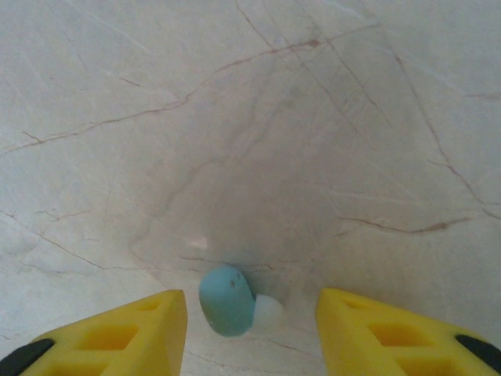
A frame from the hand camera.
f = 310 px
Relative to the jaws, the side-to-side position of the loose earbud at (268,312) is 0.5 centimeters to the right.
